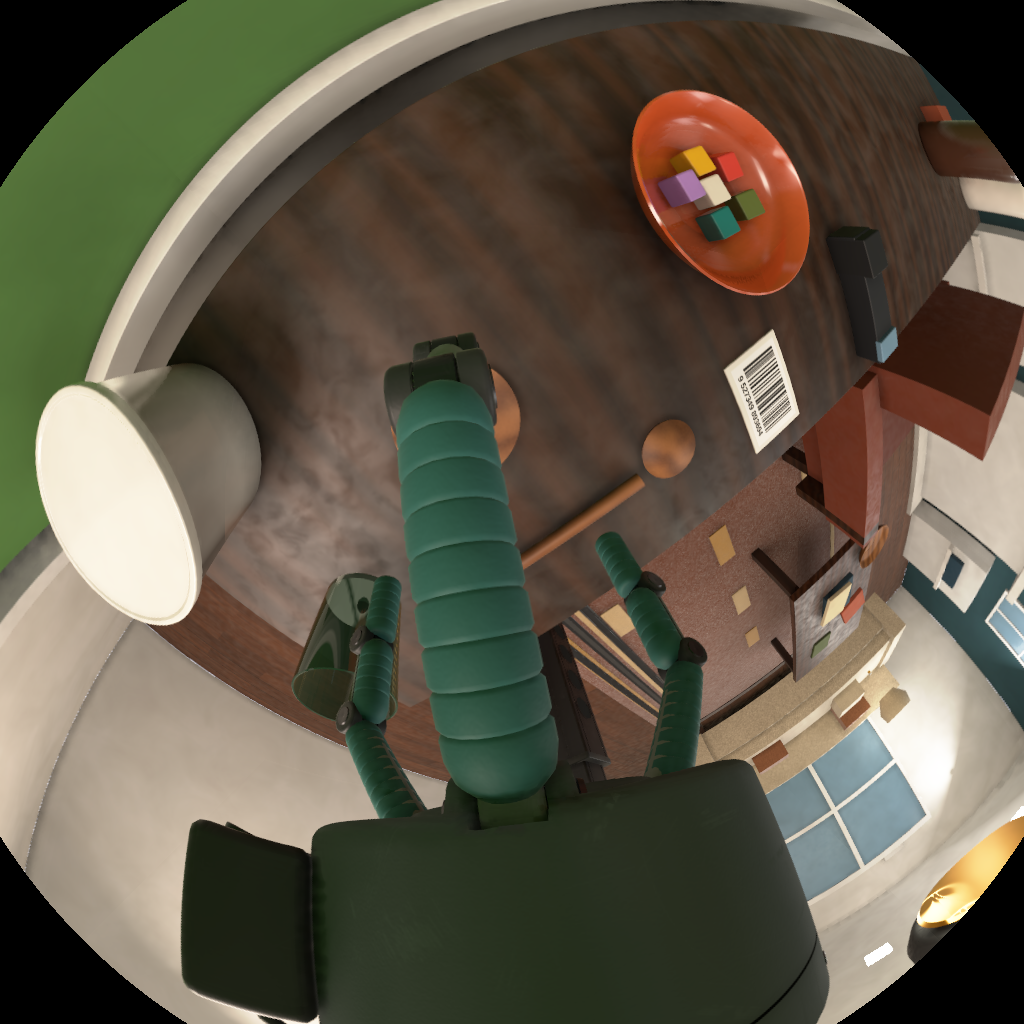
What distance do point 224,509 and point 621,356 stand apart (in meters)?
0.321

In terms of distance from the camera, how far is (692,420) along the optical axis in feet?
0.994

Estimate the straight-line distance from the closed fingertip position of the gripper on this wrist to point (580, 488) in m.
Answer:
0.165

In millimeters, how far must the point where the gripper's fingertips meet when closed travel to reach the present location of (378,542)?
181

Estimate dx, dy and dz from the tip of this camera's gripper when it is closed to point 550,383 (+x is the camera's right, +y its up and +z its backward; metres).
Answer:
(0.043, 0.099, -0.095)

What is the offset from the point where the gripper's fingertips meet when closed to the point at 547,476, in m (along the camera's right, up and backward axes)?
(0.043, 0.029, -0.135)

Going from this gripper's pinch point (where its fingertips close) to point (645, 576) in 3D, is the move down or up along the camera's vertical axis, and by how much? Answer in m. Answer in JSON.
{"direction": "down", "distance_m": 0.032}

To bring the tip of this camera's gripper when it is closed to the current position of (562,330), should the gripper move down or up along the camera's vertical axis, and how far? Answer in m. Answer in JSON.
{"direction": "up", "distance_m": 0.136}

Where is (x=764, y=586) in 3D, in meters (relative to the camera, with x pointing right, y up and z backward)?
(1.513, -0.446, -1.798)

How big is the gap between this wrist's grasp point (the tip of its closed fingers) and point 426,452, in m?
0.127

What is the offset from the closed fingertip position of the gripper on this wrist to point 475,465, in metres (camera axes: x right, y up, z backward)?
(0.008, 0.005, 0.127)

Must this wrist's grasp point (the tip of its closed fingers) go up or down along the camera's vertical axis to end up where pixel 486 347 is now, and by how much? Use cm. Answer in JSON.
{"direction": "up", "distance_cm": 12.0}

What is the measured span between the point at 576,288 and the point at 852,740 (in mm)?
4931

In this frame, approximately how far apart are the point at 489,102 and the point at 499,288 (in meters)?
0.165

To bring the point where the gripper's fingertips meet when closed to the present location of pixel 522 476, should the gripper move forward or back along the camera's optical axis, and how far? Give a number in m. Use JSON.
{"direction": "forward", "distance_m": 0.132}

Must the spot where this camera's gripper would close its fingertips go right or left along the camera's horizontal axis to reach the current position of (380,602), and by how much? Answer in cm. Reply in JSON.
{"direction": "left", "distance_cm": 5.3}

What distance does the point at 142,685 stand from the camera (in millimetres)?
1094

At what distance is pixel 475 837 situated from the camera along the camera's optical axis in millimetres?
30

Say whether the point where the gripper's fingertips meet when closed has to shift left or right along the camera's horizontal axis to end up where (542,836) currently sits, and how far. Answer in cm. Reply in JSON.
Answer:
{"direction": "right", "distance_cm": 1.6}

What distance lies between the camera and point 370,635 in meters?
0.157
